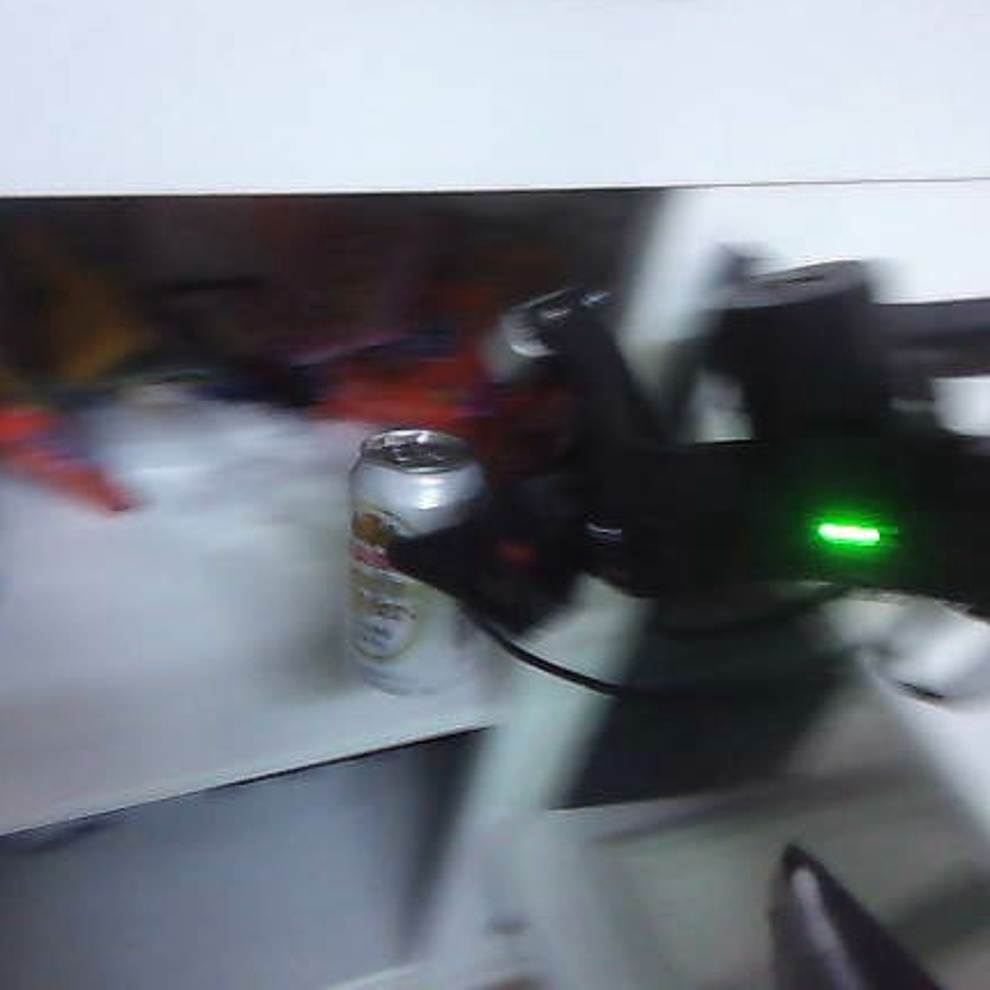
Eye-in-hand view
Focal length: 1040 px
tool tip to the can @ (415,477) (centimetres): 35.9
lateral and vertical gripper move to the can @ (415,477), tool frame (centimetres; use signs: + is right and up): [-1.2, -15.5]
